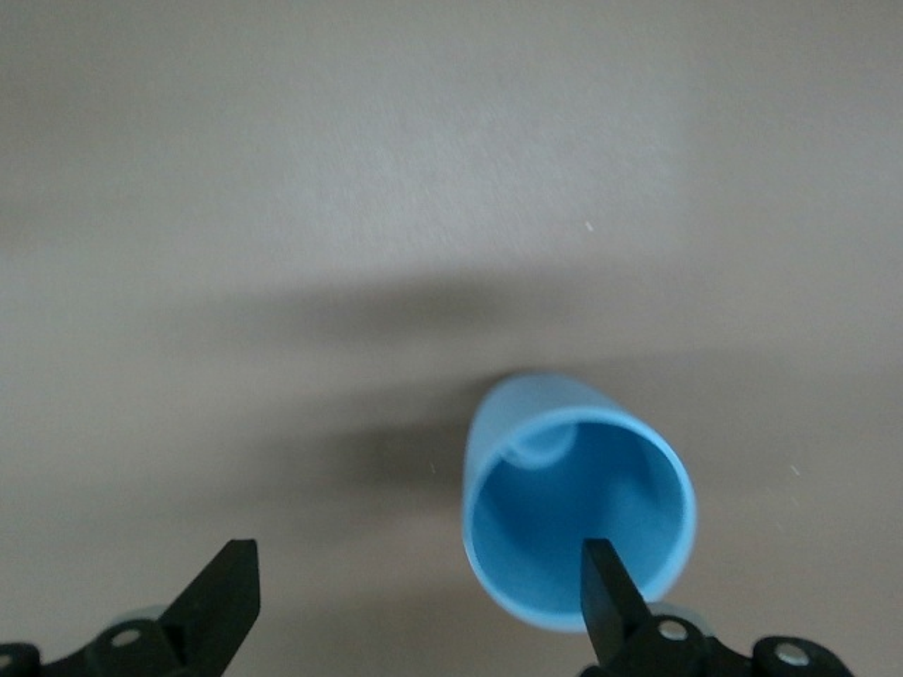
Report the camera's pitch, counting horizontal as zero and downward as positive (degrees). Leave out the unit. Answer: 78
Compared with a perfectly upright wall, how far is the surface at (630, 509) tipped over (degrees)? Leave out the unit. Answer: 7
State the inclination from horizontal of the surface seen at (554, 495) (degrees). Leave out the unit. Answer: 78
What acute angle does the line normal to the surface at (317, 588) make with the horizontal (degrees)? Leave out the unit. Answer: 90
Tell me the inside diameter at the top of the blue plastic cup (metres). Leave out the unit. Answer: 0.08
